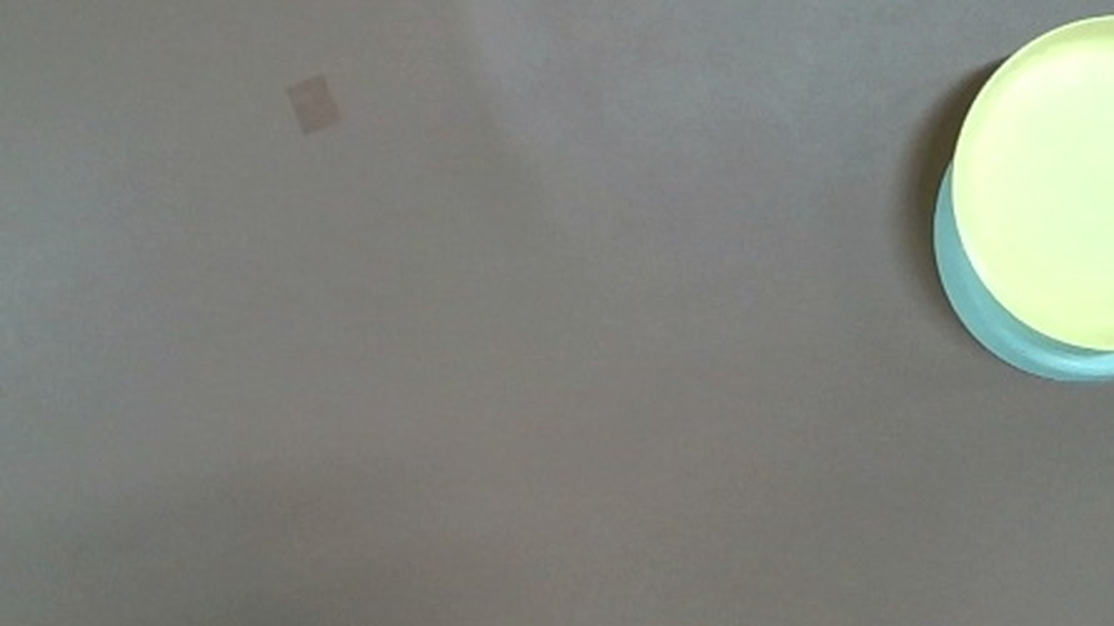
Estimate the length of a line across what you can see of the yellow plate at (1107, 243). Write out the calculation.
Actual size ≈ 20.5 cm
Edge pixels: (1107, 16), (1107, 376)
Size in pixels = 376 - 16 = 360 px
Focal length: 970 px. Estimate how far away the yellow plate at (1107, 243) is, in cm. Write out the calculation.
Depth = focal length · actual size / size in pixels = 970 · 20.5 / 360 = 55.2 cm
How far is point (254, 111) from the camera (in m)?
0.567
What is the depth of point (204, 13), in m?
0.565
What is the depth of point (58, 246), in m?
0.572
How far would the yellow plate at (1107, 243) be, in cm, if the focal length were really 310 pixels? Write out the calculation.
Depth = focal length · actual size / size in pixels = 310 · 20.5 / 360 = 17.7 cm
